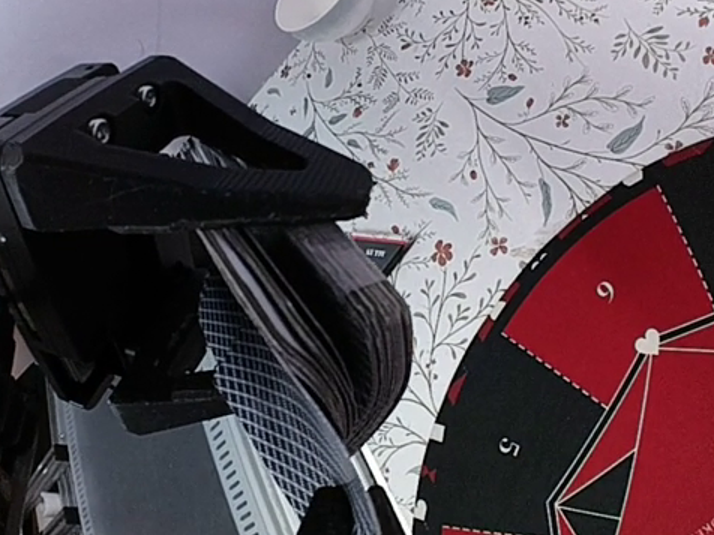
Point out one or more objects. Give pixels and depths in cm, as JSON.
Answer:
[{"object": "deck", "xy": [333, 322], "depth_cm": 10.0}]

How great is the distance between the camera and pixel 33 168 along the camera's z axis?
0.295ft

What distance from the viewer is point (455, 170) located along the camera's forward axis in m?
0.390

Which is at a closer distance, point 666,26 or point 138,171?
point 138,171

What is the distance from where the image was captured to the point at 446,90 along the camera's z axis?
1.359 ft

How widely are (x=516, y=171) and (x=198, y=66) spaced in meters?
0.453

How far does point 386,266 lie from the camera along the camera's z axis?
408mm

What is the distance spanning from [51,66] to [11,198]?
567 mm

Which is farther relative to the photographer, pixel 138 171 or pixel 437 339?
pixel 437 339

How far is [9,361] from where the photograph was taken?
114 millimetres

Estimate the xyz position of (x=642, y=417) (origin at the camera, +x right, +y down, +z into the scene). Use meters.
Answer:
(0.166, 0.089, 0.259)

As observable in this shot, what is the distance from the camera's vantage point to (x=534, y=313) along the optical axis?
320mm

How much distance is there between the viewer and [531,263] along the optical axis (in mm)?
330

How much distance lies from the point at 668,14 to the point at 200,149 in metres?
0.353

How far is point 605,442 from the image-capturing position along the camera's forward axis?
26.9 centimetres

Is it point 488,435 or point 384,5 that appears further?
point 384,5

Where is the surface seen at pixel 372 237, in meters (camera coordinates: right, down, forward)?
(0.013, -0.025, 0.422)

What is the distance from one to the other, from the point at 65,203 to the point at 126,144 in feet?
0.080
